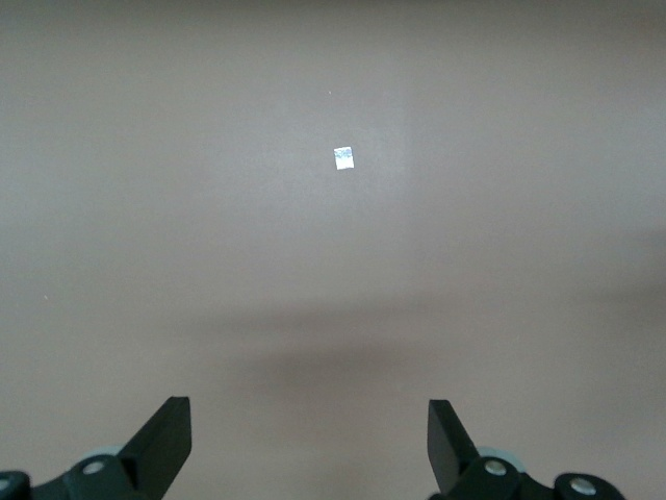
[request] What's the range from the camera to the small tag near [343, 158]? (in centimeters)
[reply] 57.3
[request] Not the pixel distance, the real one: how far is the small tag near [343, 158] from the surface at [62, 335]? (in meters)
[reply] 0.484
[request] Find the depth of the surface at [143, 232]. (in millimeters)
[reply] 575
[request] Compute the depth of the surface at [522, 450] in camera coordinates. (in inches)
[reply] 24.3
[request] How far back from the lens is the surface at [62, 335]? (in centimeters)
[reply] 58.5
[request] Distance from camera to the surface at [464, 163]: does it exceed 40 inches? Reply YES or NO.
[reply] NO.
